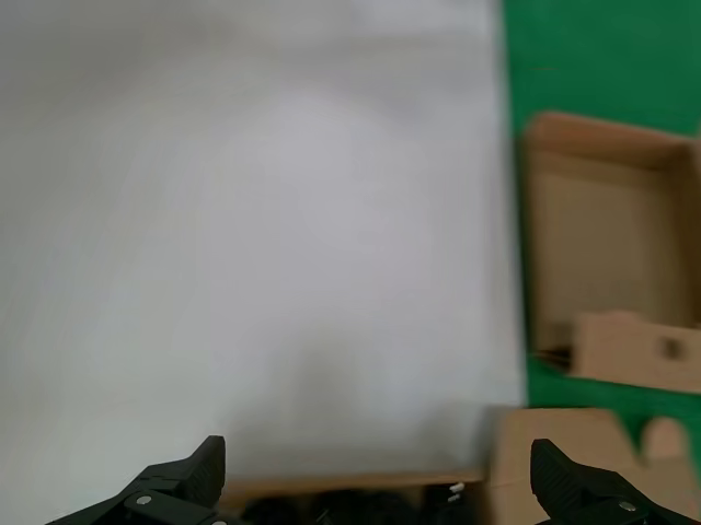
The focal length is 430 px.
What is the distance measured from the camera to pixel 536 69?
51.5cm

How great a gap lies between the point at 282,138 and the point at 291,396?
239mm

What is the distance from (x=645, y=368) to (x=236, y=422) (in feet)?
1.02

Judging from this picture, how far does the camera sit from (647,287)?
425 millimetres

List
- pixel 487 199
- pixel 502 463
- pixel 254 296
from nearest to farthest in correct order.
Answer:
pixel 502 463, pixel 254 296, pixel 487 199

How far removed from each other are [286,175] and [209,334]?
0.16 meters

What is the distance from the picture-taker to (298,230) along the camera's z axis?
379mm

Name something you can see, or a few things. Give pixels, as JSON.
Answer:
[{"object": "cables", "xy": [362, 510]}]

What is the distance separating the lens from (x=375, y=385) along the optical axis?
34.0cm

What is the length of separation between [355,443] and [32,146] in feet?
1.20

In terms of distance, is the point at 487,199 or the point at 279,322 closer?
the point at 279,322

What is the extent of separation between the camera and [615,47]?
1.820 feet

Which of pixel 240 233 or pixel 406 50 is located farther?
pixel 406 50

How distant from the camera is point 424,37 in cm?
50.1

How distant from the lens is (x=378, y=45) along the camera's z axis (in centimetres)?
48.2

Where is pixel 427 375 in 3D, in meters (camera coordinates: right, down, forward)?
(0.061, 0.091, 0.352)

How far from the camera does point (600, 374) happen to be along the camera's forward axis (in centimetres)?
31.7

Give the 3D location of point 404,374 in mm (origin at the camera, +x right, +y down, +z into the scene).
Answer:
(42, 89, 348)
